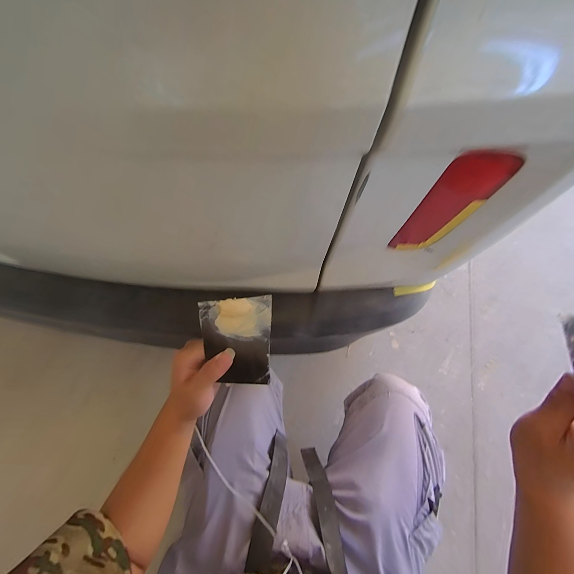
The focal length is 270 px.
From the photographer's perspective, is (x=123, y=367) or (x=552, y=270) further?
(x=552, y=270)

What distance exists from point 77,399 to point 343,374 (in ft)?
2.65

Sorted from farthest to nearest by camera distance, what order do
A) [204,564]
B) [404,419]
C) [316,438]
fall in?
[316,438] → [404,419] → [204,564]

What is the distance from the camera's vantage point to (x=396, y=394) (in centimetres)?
54.7

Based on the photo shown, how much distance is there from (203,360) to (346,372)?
24.40 inches

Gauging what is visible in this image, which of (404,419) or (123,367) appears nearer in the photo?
(404,419)

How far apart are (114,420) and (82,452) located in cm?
11.9

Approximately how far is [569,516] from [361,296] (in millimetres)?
288

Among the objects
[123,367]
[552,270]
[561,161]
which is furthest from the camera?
[552,270]

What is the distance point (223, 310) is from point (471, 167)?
23.5 centimetres

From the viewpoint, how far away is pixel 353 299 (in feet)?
1.07

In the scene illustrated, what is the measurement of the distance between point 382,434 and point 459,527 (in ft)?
1.54

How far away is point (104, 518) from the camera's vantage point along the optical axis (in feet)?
1.08

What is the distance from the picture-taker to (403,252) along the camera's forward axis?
10.84 inches

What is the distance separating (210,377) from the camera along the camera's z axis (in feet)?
0.97

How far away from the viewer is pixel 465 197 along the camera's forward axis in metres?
0.20

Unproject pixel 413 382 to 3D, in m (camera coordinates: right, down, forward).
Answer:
(0.386, 0.291, 0.829)

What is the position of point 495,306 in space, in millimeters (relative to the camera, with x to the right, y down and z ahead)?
(684, 64, 890)

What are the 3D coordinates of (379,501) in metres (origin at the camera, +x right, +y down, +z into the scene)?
(0.149, 0.346, 0.439)

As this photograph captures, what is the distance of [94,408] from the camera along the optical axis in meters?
0.81

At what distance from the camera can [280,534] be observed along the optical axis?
0.41m

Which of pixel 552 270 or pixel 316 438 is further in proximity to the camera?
pixel 552 270

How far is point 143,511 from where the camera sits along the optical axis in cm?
34.0
